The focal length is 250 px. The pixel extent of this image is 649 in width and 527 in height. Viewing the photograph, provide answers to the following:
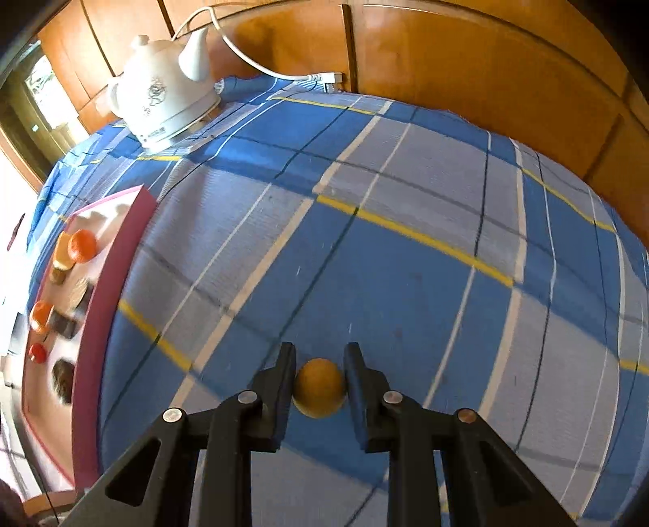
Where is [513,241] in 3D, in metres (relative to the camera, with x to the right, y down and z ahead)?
(0.155, -0.033, 0.153)

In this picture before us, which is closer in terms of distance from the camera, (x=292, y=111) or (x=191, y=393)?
(x=191, y=393)

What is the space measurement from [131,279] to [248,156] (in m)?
0.16

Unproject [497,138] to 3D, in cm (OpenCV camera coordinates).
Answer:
(21.5, -17.4, 20.5)

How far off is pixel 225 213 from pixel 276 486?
202 millimetres

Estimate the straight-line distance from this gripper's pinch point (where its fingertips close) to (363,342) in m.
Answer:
0.03

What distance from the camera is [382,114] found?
23.7 cm

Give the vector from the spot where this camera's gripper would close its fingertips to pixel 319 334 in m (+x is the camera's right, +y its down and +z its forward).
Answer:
(-0.001, -0.006, 0.015)

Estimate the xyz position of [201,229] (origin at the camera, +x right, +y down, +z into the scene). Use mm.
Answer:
(-97, -45, 187)

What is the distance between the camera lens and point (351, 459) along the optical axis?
0.11 meters

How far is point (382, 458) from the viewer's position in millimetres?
110

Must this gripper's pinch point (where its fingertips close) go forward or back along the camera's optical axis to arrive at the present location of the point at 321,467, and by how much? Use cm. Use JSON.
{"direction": "back", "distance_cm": 1.8}

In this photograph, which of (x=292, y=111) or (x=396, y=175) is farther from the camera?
(x=292, y=111)

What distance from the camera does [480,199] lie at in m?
0.17

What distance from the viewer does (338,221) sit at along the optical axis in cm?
17.7

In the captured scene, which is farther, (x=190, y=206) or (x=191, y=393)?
(x=190, y=206)

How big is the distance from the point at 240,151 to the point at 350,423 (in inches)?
10.05

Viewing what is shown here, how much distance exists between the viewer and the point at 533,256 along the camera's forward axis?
0.474ft

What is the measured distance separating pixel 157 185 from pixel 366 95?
0.29 metres

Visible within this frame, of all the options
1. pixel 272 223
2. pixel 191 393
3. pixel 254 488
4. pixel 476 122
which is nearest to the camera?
pixel 254 488

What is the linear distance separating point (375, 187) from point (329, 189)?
0.124 feet

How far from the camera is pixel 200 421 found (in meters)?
0.07

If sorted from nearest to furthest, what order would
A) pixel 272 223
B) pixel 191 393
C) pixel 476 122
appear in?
pixel 191 393
pixel 272 223
pixel 476 122

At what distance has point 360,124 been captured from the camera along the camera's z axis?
229 millimetres

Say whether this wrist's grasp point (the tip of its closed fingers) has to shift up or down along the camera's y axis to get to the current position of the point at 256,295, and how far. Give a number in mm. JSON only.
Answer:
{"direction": "up", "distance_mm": 29}

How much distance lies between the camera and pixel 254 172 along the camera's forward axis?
0.680ft

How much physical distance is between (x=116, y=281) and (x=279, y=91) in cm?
34.3
